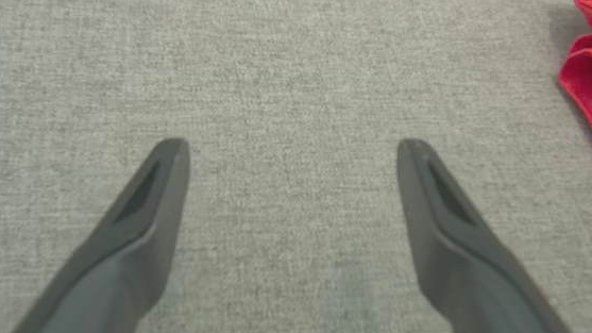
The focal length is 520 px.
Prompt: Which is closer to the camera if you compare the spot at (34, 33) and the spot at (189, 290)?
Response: spot at (189, 290)

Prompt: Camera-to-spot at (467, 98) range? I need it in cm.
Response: 16.7

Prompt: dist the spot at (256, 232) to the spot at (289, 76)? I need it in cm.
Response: 5.1

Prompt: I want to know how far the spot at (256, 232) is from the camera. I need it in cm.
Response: 13.2

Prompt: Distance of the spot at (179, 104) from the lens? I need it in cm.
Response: 14.3

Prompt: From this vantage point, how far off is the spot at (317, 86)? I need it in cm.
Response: 15.7

